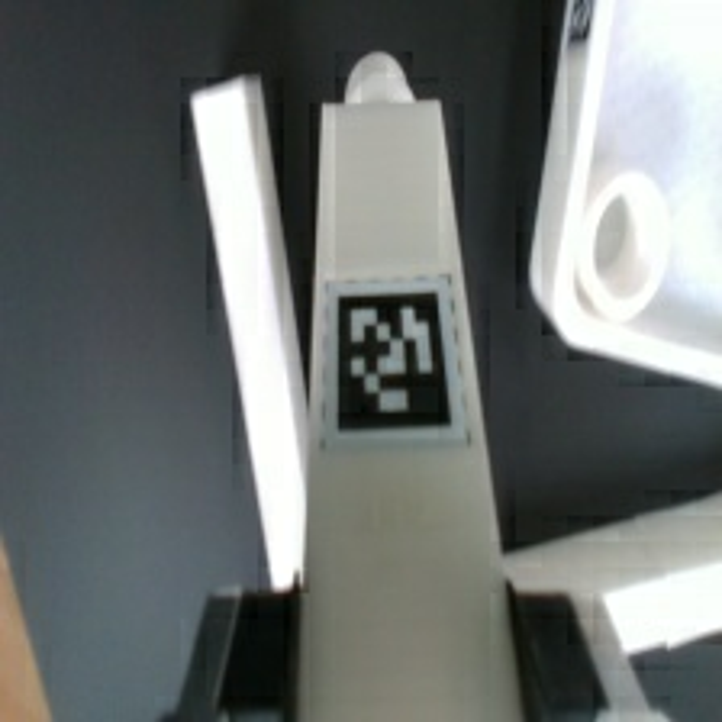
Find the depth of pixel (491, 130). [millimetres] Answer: Maybe 223 millimetres.
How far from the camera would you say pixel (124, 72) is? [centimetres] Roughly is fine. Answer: Looks like 22 centimetres.
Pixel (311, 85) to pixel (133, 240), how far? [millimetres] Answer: That's roughly 91 millimetres.
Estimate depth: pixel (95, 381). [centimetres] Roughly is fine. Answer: It's 25 centimetres away.
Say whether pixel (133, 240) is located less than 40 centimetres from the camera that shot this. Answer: yes
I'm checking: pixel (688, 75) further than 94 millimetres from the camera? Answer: yes
